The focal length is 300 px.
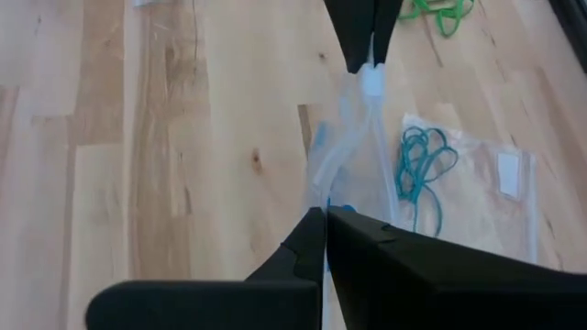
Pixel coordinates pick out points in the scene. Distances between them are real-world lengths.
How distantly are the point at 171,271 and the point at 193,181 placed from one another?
0.270 feet

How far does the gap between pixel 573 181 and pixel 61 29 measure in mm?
580

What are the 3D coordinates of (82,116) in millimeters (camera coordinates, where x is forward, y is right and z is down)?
(295, -214, -50)

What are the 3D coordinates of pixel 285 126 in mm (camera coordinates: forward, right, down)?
(309, -10, -41)

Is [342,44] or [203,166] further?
[203,166]

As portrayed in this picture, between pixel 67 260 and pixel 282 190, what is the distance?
0.647 feet

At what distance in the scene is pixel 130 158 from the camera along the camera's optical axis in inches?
11.29

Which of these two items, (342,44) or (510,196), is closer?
(342,44)

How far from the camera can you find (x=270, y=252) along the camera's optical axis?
271 millimetres

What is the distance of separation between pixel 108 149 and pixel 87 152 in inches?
0.77

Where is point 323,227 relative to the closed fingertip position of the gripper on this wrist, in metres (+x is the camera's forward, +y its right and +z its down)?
(-0.023, -0.002, -0.001)

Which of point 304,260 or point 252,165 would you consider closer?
point 304,260

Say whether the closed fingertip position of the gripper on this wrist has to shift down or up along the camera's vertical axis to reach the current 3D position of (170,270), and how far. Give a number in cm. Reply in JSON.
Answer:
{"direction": "down", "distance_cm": 7.3}

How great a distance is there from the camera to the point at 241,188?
0.940 ft

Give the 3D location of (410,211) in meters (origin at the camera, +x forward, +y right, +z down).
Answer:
(0.290, 0.113, 0.044)

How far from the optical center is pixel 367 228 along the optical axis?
7.8 centimetres

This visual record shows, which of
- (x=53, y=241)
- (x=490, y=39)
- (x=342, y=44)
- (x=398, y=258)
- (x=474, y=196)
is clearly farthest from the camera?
(x=490, y=39)

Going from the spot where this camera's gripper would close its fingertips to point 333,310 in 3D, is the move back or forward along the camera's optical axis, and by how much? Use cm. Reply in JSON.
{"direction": "forward", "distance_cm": 15.1}

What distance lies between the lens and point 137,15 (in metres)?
0.34

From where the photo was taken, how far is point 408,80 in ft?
1.11

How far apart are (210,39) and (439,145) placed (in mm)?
277

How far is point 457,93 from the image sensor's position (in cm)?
33.8

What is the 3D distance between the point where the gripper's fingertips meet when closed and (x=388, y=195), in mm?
195

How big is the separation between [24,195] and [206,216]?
16.7 centimetres

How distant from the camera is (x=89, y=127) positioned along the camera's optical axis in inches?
11.51

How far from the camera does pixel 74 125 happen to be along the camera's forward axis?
29.2cm

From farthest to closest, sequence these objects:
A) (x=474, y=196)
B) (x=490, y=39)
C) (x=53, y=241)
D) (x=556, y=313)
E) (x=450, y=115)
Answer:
(x=490, y=39), (x=450, y=115), (x=474, y=196), (x=53, y=241), (x=556, y=313)
